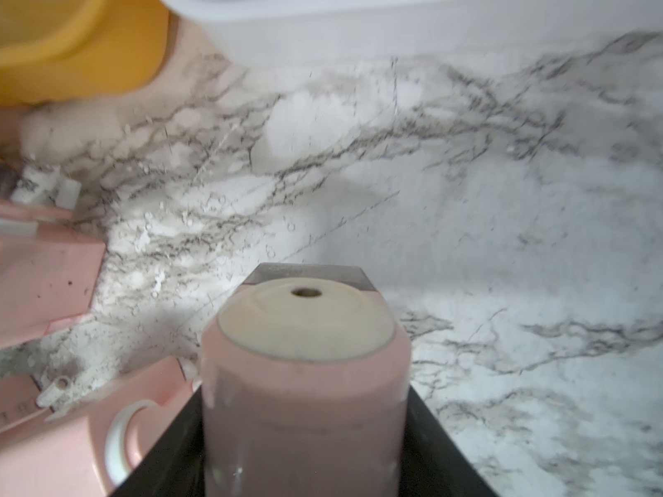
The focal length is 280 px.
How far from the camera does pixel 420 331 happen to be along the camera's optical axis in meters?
0.193

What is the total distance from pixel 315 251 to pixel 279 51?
117mm

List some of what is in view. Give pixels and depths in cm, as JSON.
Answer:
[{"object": "pink sharpener", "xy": [303, 370], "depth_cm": 5.8}]

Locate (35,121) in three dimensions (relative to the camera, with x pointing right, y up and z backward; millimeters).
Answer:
(-240, 96, -194)

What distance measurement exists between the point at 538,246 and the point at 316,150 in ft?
0.504

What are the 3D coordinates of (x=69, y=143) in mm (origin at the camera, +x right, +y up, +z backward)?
(-207, 78, -194)

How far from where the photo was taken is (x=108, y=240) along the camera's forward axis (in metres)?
0.194

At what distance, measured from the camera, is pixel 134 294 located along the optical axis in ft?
0.639

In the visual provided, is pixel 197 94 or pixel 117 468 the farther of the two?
pixel 197 94

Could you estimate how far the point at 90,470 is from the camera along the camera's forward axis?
0.114m

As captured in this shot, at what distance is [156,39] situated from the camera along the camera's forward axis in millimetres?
169

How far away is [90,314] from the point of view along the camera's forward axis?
195 millimetres

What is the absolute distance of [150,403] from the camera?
0.466 feet

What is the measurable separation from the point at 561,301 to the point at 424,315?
81 mm

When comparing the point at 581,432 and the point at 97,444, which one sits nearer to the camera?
the point at 97,444

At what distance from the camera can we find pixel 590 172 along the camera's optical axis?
0.192 meters

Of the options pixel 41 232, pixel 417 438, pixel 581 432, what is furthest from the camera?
pixel 581 432

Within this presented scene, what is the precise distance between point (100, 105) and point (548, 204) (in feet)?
1.062
